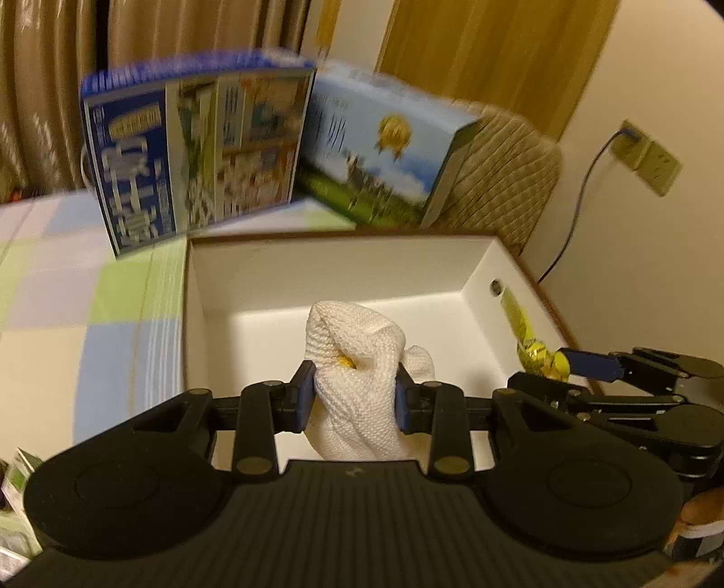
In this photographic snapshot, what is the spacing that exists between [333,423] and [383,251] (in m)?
0.236

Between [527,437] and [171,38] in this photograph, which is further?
[171,38]

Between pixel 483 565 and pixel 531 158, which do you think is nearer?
pixel 483 565

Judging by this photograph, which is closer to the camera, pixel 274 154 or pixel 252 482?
pixel 252 482

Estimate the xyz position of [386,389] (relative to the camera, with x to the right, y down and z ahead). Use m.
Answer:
(0.012, 0.038, 0.130)

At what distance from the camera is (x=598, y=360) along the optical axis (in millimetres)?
194

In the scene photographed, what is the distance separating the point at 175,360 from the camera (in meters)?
0.306

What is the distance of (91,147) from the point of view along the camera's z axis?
0.239 metres

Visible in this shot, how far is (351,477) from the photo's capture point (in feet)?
0.190

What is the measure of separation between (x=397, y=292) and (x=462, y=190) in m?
0.331

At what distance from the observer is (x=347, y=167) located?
0.458 meters

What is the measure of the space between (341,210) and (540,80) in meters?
0.523

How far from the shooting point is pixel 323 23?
25.79 inches

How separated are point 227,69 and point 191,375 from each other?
0.999ft

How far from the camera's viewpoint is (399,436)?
0.408 feet

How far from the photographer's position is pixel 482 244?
15.37 inches

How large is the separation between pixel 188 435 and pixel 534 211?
0.857 m

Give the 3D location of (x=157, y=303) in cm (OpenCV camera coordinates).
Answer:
(-22.7, 1.4, 34.0)

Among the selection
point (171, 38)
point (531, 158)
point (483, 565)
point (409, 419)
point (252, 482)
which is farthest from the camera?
point (171, 38)

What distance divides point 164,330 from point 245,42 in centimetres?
111.2

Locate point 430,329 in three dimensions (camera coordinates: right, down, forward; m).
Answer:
(0.091, 0.047, 0.411)

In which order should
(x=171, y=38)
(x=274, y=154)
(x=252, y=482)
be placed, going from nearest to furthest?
(x=252, y=482), (x=274, y=154), (x=171, y=38)

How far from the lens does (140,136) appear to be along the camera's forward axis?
0.274 m
